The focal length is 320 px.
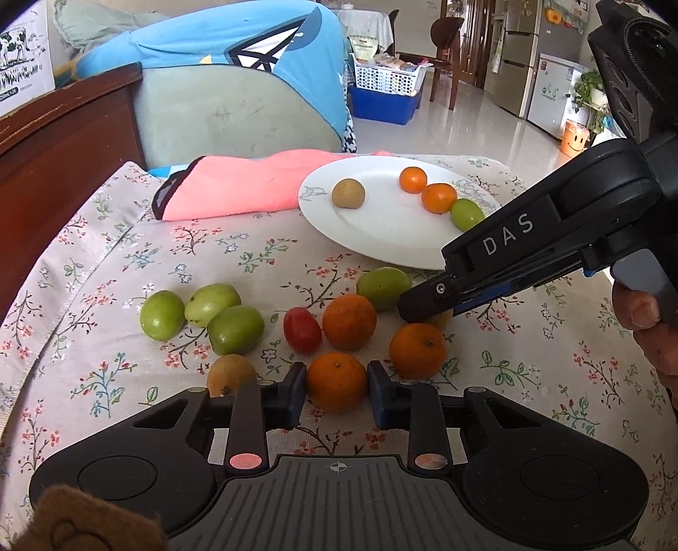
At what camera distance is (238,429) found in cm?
7.3

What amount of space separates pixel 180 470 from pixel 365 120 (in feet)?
6.327

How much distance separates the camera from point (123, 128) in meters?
0.327

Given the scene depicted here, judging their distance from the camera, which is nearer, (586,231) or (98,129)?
(586,231)

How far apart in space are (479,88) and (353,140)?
13.931 ft

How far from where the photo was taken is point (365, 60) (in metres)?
1.402

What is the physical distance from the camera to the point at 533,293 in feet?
0.745

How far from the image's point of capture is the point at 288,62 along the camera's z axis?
33.5 cm

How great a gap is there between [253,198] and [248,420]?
25.4 cm

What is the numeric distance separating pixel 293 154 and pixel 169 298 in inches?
9.50

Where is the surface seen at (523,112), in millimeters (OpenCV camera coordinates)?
(1753, -1732, 2298)

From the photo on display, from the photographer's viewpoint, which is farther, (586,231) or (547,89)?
(547,89)

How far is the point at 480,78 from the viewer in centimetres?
341.6

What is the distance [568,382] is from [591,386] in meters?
0.025

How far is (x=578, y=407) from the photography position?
0.511 feet

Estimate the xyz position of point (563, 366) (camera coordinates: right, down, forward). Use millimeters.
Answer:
(158, 51, 179)

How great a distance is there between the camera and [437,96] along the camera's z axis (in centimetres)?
230.4

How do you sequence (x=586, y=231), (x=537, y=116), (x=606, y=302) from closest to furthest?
1. (x=586, y=231)
2. (x=606, y=302)
3. (x=537, y=116)

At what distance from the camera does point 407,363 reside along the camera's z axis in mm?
161

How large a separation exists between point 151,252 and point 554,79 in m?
3.049

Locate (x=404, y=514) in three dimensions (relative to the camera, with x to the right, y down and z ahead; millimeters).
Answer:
(12, 40, 46)

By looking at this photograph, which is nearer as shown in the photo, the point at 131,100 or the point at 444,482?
the point at 444,482

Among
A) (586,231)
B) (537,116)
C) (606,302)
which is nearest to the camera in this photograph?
(586,231)
